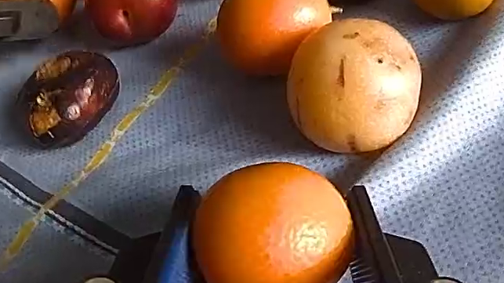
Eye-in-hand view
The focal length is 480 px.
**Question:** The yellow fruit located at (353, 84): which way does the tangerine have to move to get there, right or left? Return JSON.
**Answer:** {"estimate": "right"}

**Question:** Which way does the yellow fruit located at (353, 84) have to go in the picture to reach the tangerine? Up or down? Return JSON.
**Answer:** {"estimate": "down"}

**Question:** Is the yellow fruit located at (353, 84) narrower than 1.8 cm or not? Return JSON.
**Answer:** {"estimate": false}

